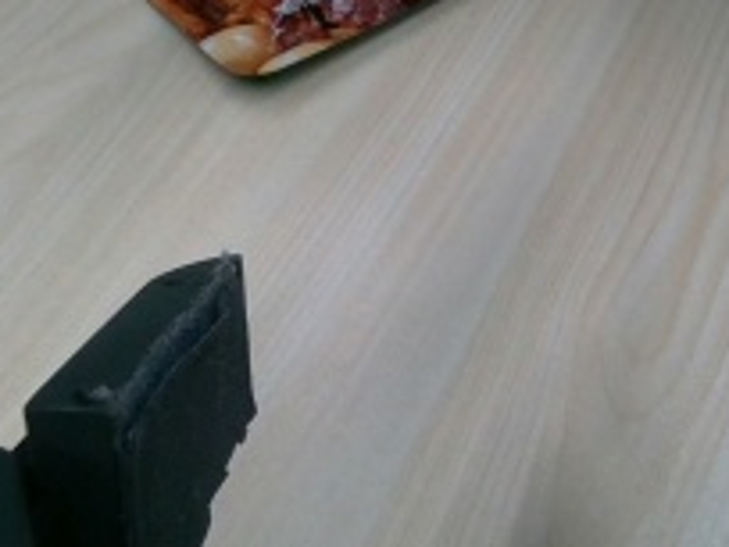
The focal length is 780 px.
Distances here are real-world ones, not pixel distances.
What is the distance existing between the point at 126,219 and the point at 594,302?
0.375 ft

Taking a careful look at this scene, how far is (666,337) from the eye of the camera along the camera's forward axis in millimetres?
162

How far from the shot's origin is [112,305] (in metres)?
0.18

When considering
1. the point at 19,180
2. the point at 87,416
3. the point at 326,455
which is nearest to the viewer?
the point at 87,416

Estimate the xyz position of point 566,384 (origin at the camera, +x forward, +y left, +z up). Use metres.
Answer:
(0.159, -0.042, -0.023)

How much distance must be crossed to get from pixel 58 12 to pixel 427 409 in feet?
0.57

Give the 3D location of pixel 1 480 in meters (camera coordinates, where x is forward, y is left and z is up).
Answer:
(0.068, 0.030, -0.017)

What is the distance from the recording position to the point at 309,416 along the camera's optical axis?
0.16 meters

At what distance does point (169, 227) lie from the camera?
194 millimetres

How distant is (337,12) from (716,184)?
0.379 feet

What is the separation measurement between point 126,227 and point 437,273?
0.253 feet

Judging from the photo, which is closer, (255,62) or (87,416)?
(87,416)

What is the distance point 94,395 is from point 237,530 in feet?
0.29

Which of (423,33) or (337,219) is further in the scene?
(423,33)

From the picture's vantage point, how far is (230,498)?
0.15 metres

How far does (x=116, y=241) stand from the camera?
194mm

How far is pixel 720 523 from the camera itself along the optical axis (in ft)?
0.46

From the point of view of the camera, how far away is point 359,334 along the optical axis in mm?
172

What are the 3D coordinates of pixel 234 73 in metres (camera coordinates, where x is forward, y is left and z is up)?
(0.213, 0.035, 0.054)

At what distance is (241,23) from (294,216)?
0.07m

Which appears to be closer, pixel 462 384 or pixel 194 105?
pixel 462 384

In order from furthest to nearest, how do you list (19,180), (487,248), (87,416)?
(19,180)
(487,248)
(87,416)

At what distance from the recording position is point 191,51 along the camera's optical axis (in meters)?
0.23
